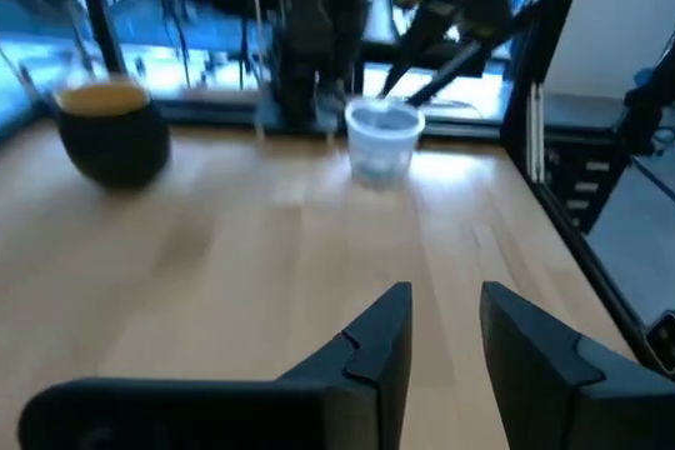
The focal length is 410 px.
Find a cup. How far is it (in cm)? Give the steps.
Location: (113, 126)
Edges: (103, 81), (126, 189)
Size in pixels = √((126 - 103)² + (189 - 81)²) = 110 px
Real size ≈ 12.1 cm
Depth = focal length × real size / size in pixels = 410 × 12.1 / 110 = 45.1 cm
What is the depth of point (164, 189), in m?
0.493
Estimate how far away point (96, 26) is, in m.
1.816
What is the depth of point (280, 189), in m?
0.525
